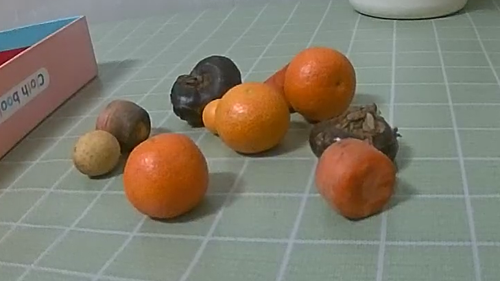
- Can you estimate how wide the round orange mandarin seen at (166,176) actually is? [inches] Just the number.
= 1.6
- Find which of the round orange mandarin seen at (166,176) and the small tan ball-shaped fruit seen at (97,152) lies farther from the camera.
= small tan ball-shaped fruit
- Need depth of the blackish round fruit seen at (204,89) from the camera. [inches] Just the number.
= 12.3
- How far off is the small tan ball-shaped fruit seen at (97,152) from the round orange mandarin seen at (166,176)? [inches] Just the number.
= 2.9
